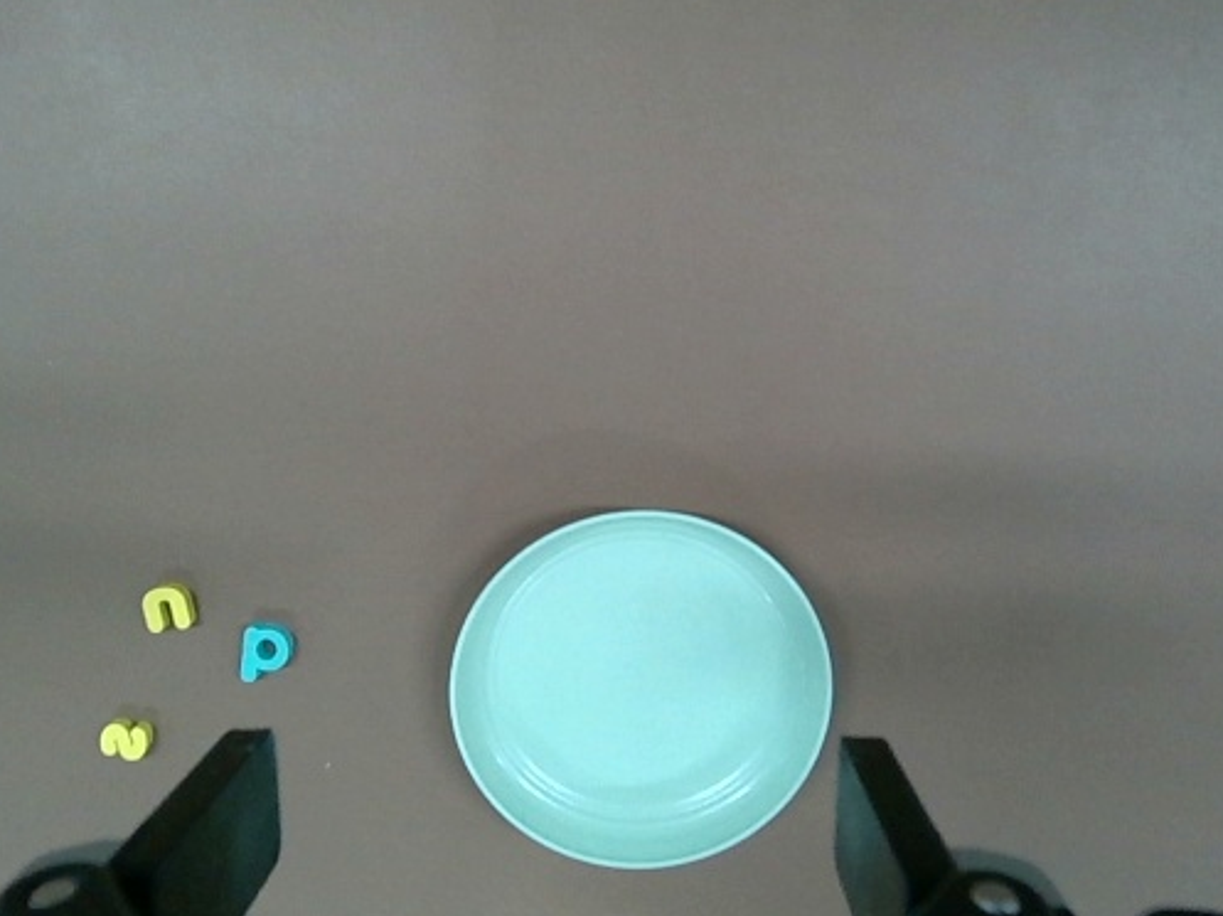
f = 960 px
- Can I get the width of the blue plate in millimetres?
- Best guess: 197 mm.
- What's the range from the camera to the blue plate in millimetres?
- About 512 mm from the camera.
